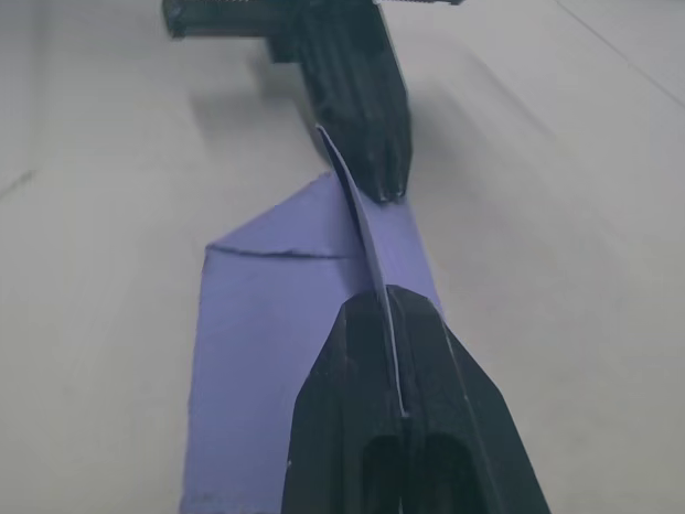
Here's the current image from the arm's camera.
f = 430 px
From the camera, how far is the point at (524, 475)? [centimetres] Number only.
5.7
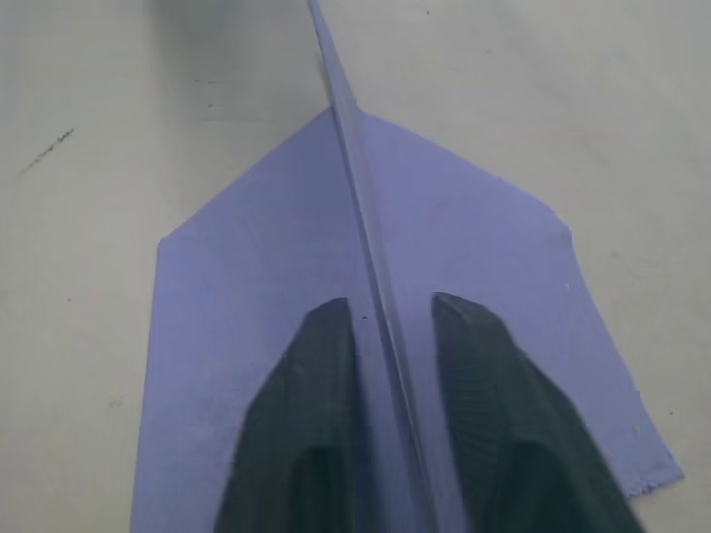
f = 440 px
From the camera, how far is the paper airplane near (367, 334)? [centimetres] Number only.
9.6
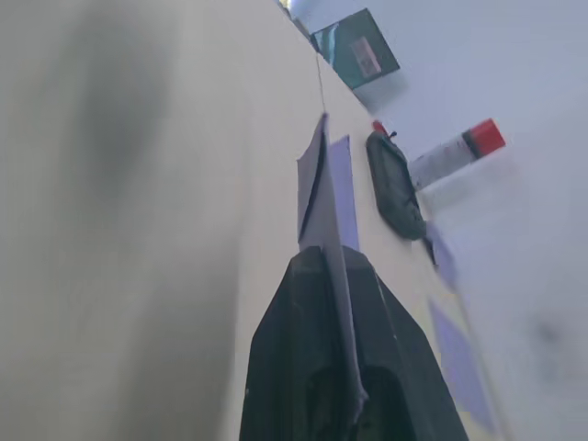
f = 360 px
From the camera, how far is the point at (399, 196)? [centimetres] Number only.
53.9
